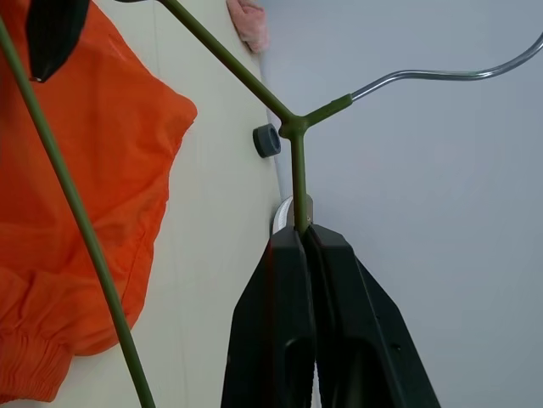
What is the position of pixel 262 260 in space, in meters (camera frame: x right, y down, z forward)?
(-0.001, 0.013, 0.077)

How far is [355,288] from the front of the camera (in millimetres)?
66

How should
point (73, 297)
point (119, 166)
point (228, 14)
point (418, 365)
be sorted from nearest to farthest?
point (418, 365) < point (73, 297) < point (119, 166) < point (228, 14)

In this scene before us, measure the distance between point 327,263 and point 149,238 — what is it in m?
0.255

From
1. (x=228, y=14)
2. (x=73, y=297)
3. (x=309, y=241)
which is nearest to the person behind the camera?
(x=309, y=241)

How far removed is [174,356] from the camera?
0.314 metres

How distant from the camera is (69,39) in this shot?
0.178 m

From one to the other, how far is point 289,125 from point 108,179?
21.6 cm

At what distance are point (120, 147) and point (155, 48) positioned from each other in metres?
0.195

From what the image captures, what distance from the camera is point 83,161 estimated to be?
25.2 cm

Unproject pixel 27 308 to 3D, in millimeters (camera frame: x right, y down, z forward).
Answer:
(-133, 58, 182)

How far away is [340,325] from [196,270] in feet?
1.112

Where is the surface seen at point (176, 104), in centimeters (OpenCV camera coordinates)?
(-10.0, -10.8, 36.4)

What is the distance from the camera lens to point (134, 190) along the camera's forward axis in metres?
0.291

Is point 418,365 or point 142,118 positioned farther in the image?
point 142,118

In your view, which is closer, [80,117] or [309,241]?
[309,241]

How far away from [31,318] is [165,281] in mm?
148

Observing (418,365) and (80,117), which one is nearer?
(418,365)

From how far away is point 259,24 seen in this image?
73.3 cm

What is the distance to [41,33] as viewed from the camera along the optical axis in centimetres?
17.9

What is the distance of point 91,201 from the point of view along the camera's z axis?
24.7cm

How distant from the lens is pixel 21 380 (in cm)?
17.5

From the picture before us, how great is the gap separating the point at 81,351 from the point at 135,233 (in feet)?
0.326
